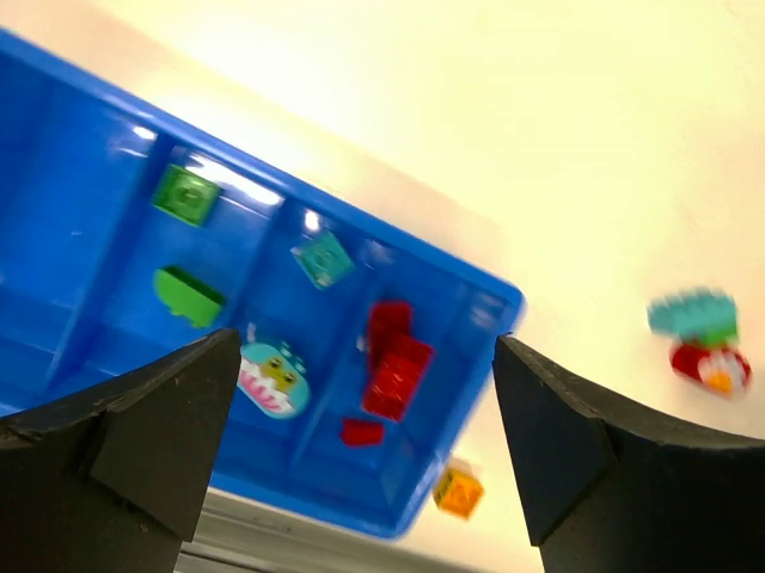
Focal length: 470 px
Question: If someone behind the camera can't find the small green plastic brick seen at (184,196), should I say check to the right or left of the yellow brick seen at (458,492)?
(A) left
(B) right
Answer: A

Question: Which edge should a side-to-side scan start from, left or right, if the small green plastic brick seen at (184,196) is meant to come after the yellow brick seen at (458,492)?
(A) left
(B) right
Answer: B

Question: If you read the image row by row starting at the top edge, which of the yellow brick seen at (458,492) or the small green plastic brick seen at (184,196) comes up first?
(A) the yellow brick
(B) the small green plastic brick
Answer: B

